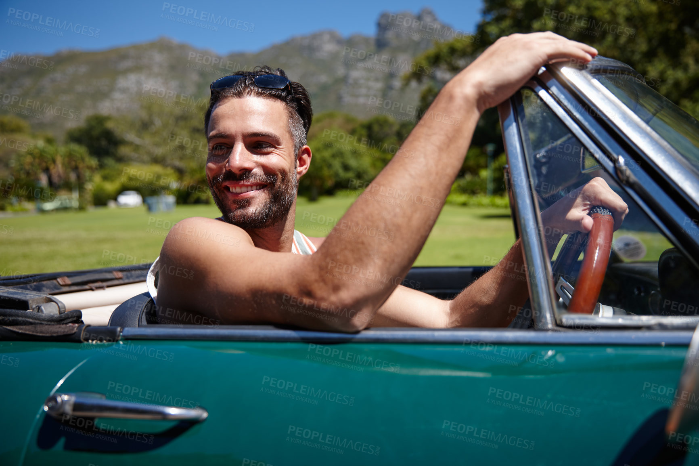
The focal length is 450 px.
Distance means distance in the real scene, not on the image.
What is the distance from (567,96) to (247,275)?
1012 millimetres

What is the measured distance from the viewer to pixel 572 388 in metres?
1.01

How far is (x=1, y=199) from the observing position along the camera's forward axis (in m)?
41.9

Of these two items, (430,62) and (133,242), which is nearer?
(133,242)

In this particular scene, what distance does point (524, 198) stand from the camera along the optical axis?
1.24 m

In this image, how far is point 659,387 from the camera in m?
0.99

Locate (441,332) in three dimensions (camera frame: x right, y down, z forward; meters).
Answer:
(0.23, 0.25, 1.13)

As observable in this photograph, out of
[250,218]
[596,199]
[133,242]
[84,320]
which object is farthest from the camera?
[133,242]

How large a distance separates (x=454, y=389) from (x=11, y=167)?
208 feet

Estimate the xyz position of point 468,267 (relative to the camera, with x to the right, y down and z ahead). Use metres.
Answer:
(0.67, 0.20, 2.52)

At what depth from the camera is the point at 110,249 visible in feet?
41.6

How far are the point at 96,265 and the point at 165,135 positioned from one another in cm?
5734

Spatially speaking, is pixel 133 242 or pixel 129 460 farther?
pixel 133 242

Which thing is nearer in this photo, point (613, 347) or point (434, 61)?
point (613, 347)

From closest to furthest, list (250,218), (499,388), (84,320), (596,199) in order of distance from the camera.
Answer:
(499,388), (596,199), (250,218), (84,320)

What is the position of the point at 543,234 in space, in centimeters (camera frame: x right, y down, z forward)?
(53, 0, 122)

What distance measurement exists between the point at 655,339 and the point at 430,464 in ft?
1.92

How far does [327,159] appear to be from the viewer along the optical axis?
42.8 meters

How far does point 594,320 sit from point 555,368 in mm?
177

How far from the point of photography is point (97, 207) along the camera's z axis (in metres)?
51.8

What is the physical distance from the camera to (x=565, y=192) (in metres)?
1.39

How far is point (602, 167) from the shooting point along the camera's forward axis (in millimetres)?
1192

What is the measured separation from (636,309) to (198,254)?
1818 mm
